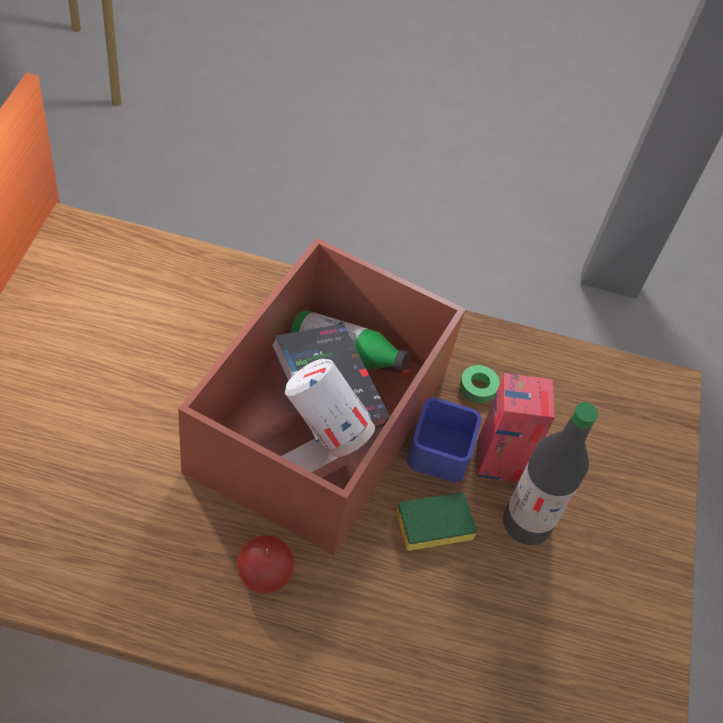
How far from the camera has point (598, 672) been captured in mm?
1397

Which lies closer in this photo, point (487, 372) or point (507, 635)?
point (507, 635)

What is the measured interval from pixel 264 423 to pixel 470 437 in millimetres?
321

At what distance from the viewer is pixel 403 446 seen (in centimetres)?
157.6

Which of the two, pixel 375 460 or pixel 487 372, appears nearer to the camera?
pixel 375 460

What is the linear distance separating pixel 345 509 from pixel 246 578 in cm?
16.4

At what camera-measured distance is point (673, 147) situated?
2.42 m

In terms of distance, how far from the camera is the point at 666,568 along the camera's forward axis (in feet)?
4.93

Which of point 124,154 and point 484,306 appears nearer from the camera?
point 484,306

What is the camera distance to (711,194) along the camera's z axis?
3137 millimetres

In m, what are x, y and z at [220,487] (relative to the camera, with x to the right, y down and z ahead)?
(-0.206, 0.184, 1.477)

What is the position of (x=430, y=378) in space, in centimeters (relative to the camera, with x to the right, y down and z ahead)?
(10.4, 2.6, 152.8)

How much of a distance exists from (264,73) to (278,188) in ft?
1.70

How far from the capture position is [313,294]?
1.67 m

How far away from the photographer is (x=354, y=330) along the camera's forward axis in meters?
1.58

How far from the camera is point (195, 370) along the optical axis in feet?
5.30

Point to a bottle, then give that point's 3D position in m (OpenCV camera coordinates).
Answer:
[550,479], at (0.253, 0.158, 1.355)

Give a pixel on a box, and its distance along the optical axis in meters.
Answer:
[515, 426], 1.440 meters

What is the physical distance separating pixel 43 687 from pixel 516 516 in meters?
1.11
